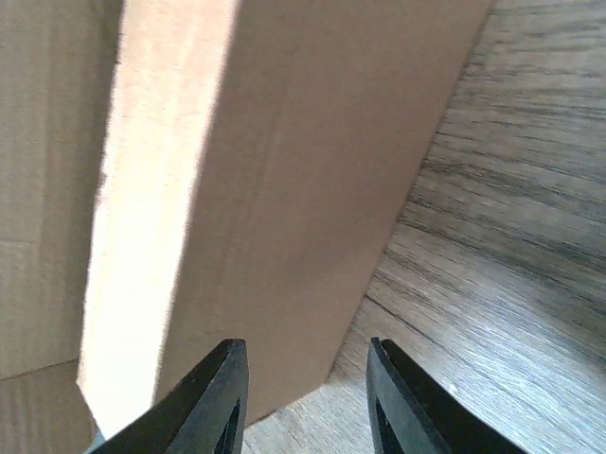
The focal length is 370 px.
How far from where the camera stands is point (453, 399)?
0.063 meters

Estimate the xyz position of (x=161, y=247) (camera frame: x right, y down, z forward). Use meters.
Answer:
(-0.033, 0.005, 0.088)

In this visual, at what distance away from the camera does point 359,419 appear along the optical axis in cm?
16.1

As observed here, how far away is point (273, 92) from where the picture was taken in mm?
78

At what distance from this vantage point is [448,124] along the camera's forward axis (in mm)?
130

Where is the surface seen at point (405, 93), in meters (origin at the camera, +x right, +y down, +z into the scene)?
(0.031, -0.040, 0.110)

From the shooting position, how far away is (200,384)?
0.223ft

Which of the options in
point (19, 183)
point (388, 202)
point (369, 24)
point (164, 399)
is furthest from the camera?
point (388, 202)

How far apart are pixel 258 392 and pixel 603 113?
0.137 metres

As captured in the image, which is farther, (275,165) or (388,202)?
(388,202)

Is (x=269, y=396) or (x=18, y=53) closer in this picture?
(x=18, y=53)

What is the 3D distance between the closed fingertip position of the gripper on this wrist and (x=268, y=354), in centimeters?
3.6

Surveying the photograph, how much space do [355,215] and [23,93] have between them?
0.333ft

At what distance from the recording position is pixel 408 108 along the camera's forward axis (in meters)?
0.115

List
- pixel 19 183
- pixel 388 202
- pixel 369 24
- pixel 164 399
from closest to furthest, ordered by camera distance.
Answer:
pixel 164 399
pixel 369 24
pixel 19 183
pixel 388 202

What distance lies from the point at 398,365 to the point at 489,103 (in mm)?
91

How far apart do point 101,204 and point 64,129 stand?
0.080 feet

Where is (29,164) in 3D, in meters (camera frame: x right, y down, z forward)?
(-0.080, -0.019, 0.107)

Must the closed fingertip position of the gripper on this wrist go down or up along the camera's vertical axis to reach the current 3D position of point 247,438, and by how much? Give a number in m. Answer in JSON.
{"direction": "down", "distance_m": 0.102}

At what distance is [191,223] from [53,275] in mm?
81

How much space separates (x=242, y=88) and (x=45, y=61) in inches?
2.57

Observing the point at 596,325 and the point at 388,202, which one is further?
the point at 388,202

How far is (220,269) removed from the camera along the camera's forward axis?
0.092 metres

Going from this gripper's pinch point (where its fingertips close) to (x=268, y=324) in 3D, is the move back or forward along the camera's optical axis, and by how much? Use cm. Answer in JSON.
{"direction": "forward", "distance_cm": 2.4}

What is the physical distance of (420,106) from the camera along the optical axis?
11.9 centimetres

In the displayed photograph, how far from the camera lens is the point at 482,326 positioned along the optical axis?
0.120 m

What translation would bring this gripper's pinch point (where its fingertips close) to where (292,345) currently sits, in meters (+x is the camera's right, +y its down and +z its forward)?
(-0.005, 0.009, 0.041)
